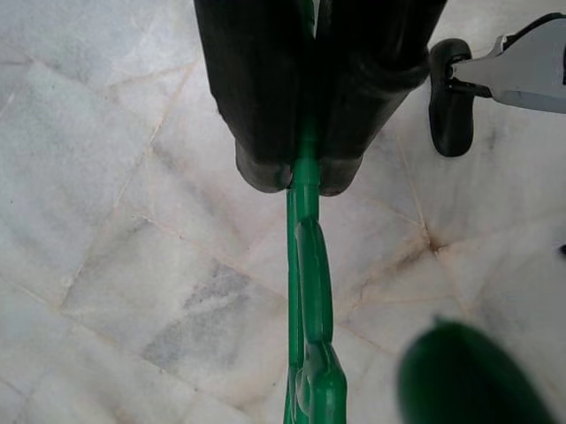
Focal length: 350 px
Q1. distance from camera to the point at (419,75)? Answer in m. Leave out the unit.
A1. 0.070

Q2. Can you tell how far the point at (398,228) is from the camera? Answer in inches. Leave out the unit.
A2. 25.1

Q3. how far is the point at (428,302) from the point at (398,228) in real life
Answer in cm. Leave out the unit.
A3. 15.1

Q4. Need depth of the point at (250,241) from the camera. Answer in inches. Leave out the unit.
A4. 25.5

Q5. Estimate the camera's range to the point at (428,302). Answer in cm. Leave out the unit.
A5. 65.0

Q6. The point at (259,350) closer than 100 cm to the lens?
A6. Yes.

